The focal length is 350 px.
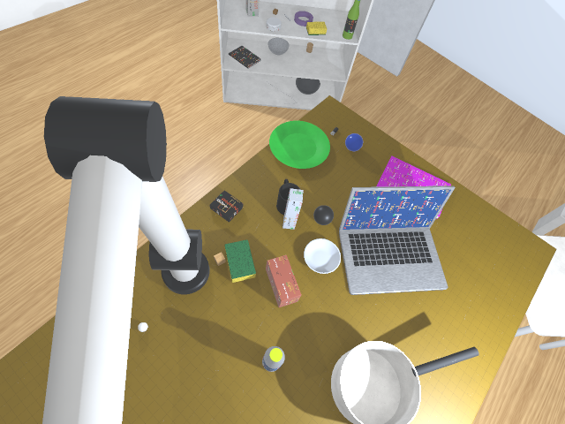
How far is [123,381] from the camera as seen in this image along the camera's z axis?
0.403 meters

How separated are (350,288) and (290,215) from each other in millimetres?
289

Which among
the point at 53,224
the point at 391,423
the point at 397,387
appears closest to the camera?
the point at 391,423

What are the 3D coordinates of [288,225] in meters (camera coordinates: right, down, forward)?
(0.019, 0.045, 1.128)

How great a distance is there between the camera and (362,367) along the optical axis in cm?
95.9

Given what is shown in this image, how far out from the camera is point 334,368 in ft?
3.102

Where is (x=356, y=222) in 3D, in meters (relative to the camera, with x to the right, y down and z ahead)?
(0.238, 0.033, 1.121)

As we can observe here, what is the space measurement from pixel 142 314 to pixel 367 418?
666 mm

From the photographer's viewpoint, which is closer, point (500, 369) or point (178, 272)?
point (178, 272)

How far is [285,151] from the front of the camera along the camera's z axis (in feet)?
4.263

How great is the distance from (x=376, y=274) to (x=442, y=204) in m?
0.306

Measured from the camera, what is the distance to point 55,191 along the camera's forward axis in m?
1.939

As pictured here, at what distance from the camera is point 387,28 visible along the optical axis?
2512mm

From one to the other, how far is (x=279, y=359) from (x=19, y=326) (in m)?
1.439

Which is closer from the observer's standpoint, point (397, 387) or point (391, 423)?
point (391, 423)

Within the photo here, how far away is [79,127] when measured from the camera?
39.8 cm

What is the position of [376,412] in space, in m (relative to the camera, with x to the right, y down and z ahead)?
(0.246, 0.526, 0.909)

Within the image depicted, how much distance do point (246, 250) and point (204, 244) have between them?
5.66 inches

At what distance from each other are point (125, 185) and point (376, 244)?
0.887 meters

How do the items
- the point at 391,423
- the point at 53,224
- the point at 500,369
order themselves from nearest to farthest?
the point at 391,423 < the point at 500,369 < the point at 53,224

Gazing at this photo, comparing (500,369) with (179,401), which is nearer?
(179,401)

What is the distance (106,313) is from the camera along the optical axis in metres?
0.386

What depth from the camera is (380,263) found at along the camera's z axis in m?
1.107
